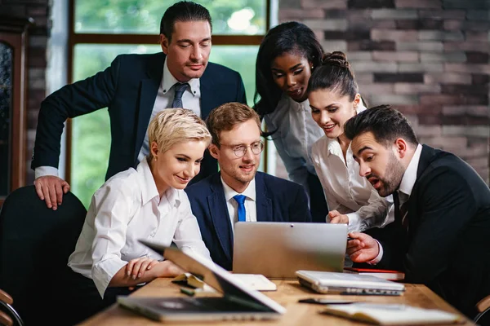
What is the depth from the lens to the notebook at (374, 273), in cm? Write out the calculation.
Edge pixels: (344, 270), (404, 277)
True size across the view ≈ 18.9 cm
Size in the image = sqrt((404 - 344)^2 + (277 - 270)^2) = 60 px
Focal length ≈ 650 px
Distance from the camera = focal length * true size / size in the image = 650 * 18.9 / 60 = 204.7 cm
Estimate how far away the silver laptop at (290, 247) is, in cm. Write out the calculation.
Edge pixels: (233, 249), (346, 251)
True size across the view ≈ 33.4 cm
Size in the image = sqrt((346 - 233)^2 + (251 - 249)^2) = 113 px
Distance from the camera = focal length * true size / size in the image = 650 * 33.4 / 113 = 192.1 cm
